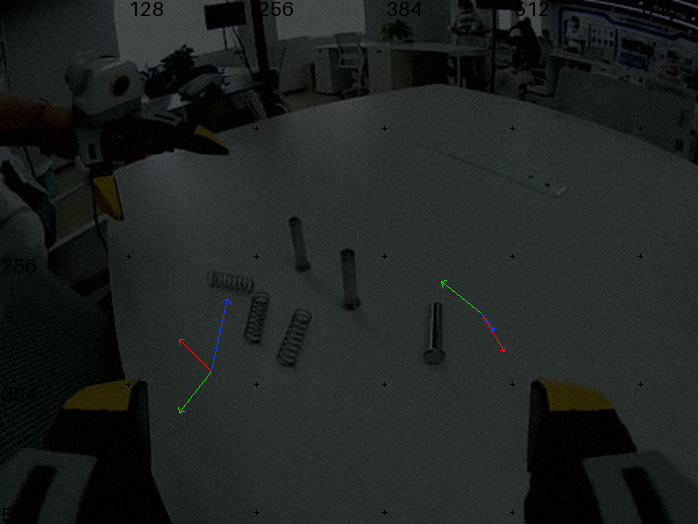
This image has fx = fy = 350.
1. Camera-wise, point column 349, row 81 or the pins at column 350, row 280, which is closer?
That's the pins at column 350, row 280.
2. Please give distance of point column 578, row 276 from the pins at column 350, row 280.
Looks like 9.7 inches.
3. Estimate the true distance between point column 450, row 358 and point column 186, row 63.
About 126.7 inches, straight-line.
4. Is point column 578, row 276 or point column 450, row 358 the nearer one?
Point column 450, row 358 is nearer the lens.
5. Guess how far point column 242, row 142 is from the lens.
Depth: 29.0 inches.
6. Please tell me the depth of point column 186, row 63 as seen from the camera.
The depth is 96.4 inches.
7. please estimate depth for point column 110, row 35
Depth: 110.3 inches.
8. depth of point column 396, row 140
About 26.3 inches from the camera.
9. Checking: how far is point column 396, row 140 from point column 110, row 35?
Looks like 175.0 inches.
